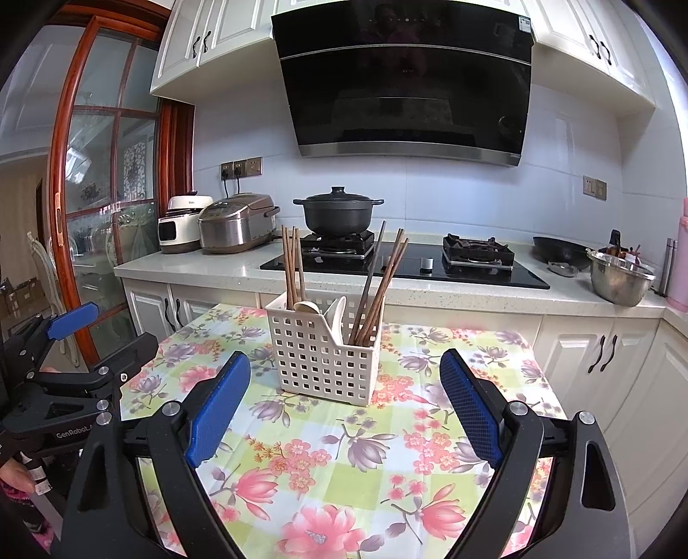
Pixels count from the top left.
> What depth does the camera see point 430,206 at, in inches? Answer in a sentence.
The z-distance from the camera to point 430,206 is 41.4 inches.
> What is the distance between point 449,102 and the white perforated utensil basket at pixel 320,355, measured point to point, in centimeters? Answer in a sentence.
The white perforated utensil basket at pixel 320,355 lies at a distance from point 449,102 of about 91.9 centimeters.
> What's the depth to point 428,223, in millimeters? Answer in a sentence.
Looking through the camera, point 428,223 is about 1075 millimeters away.
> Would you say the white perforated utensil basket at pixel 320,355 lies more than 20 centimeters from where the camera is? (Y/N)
Y
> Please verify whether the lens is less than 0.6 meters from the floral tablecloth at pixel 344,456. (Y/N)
Y
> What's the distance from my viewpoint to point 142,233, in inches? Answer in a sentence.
Measured from the camera, point 142,233 is 49.0 inches away.
